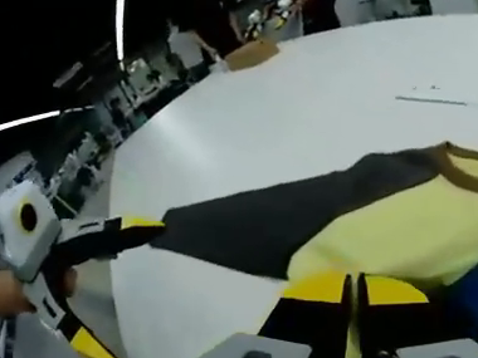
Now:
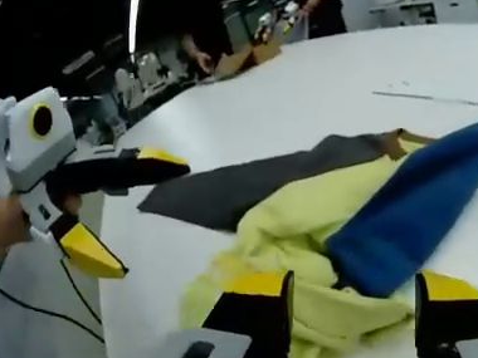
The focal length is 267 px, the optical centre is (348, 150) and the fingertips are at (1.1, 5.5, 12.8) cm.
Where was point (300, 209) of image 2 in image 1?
[360, 247]
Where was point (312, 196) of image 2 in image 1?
[371, 231]
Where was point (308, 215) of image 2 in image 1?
[372, 254]
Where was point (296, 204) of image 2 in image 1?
[354, 241]
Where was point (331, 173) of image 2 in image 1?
[384, 201]
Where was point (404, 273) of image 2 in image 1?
out of view
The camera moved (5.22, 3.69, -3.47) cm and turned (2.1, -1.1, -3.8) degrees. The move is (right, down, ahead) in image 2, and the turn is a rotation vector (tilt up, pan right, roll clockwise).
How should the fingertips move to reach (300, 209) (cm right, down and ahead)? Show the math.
Match in image 1: (360, 247)
Lens distortion: small
Without the rotation = (360, 247) rotated by (-2.1, 1.1, 3.8) degrees = (358, 259)
Shift in x = 358 - 300 = 58 px
Pixels from centre = 358 - 348 = 10 px
Depth = (focal length * move right - pixels from centre * move ahead) / shift = (267 * 5.22 - 10 * (-3.47)) / 58 = (1393.74 - (-34.7)) / 58 = 1428.44 / 58 = 24.6 cm
Right of the camera: about -4.6 cm
Down from the camera: about 5.6 cm
From the fingertips = (right, down, depth) - fingertips = (-4.6, 5.6, 24.6) - (1.1, 5.5, 12.8) = (-5.7, 0.1, 11.8) cm
Between the fingers? no
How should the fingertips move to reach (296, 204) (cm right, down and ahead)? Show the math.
Match in image 1: (354, 241)
Lens distortion: small
Without the rotation = (354, 241) rotated by (-2.1, 1.1, 3.8) degrees = (353, 252)
Shift in x = 353 - 296 = 57 px
Pixels from centre = 353 - 348 = 5 px
Depth = (focal length * move right - pixels from centre * move ahead) / shift = (267 * 5.22 - 5 * (-3.47)) / 57 = (1393.74 - (-17.35)) / 57 = 1411.09 / 57 = 24.8 cm
Right of the camera: about -5.0 cm
Down from the camera: about 5.1 cm
From the fingertips = (right, down, depth) - fingertips = (-5.0, 5.1, 24.8) - (1.1, 5.5, 12.8) = (-6.1, -0.4, 12.0) cm
Between the fingers? no
